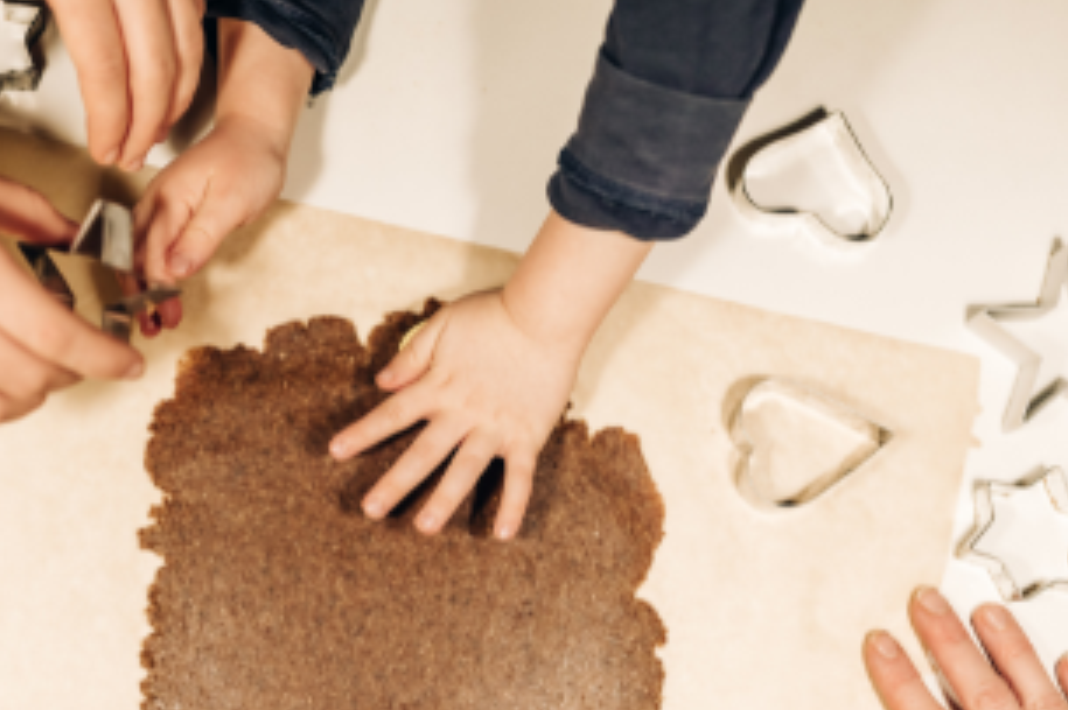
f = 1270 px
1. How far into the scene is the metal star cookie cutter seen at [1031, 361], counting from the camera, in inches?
17.7
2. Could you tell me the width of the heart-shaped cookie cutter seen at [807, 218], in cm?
5.9
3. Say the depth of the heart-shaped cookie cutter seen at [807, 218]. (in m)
0.453
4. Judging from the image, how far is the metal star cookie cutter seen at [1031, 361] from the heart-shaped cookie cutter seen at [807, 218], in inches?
3.7
